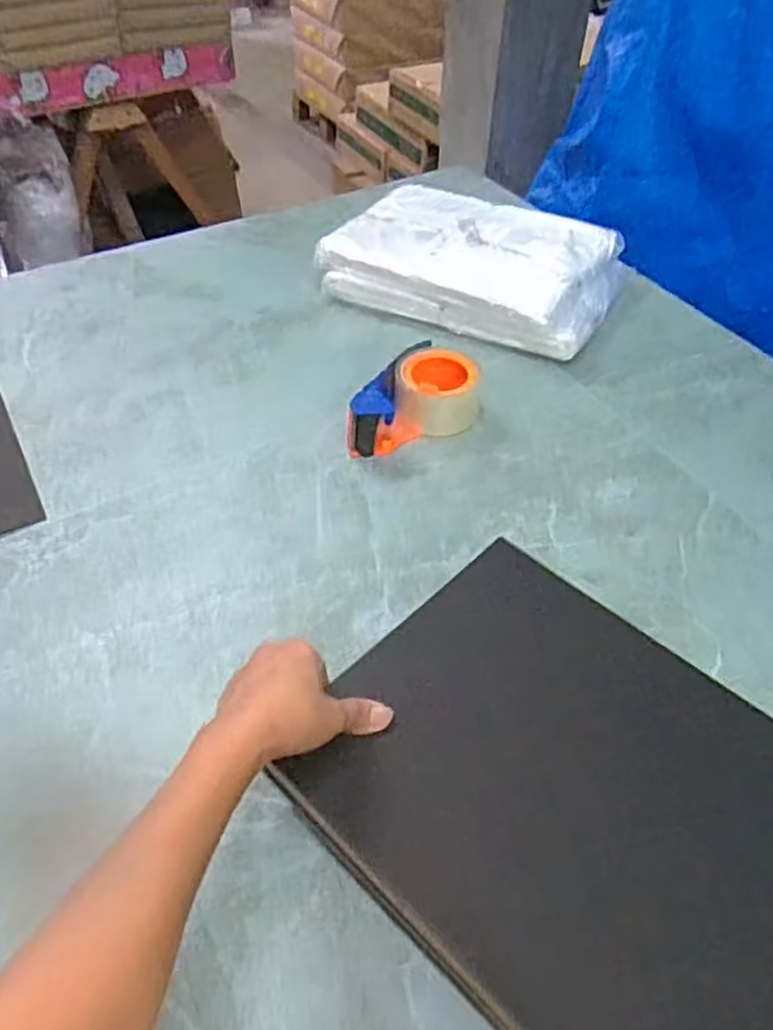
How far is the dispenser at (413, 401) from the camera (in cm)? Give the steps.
Opposite edges: (347, 417), (479, 376)
Real span ≈ 14.1 cm
Span in the image = √((479 − 347)² + (417 − 376)²) = 138 px
Focal length ≈ 740 px
Distance = focal length × real span ÷ span in the image = 740 × 14.1 ÷ 138 = 75.6 cm
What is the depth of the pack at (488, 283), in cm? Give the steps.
Opposite edges: (322, 237), (608, 311)
Real span ≈ 37.7 cm
Span in the image = √((608 − 322)² + (311 − 237)²) = 295 px
Distance = focal length × real span ÷ span in the image = 740 × 37.7 ÷ 295 = 94.6 cm
